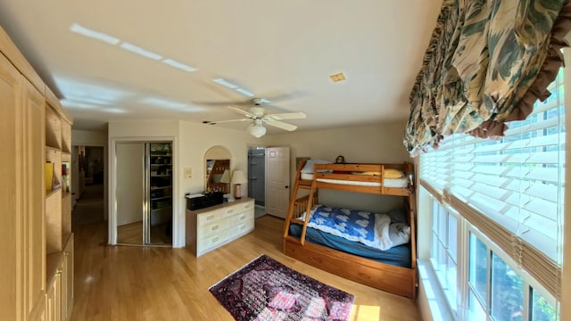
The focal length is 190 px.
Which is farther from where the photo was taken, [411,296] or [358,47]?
[411,296]

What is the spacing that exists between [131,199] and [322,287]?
4.14m

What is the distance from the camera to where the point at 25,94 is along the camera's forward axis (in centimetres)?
88

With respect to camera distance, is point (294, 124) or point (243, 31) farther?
point (294, 124)

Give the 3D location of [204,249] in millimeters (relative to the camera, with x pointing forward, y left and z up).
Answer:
(3061, 1283, -1411)

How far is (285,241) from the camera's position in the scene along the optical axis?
3027mm

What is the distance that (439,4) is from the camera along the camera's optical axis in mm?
796

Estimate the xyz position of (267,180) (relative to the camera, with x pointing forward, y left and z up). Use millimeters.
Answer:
(5055, 480, -527)

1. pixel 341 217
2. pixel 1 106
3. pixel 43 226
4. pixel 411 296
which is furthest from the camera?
pixel 341 217

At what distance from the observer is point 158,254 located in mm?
3006

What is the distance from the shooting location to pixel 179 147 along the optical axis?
3.20 m

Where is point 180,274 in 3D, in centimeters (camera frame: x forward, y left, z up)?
(252, 137, -149)

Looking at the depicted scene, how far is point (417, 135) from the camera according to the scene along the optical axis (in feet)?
4.71

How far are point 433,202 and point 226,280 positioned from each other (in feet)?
8.58

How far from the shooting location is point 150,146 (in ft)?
11.1

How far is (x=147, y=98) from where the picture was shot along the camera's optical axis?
2.04m

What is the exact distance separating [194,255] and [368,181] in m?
2.85

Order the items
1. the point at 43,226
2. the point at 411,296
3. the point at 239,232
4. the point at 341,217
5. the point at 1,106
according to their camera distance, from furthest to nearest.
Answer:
the point at 239,232 → the point at 341,217 → the point at 411,296 → the point at 43,226 → the point at 1,106

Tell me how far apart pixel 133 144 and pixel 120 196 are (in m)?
1.14

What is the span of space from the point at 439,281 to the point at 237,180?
3.28m

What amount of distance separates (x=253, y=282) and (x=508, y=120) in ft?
8.70

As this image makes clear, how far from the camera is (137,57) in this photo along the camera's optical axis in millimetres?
1224

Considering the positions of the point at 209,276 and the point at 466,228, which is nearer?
the point at 466,228
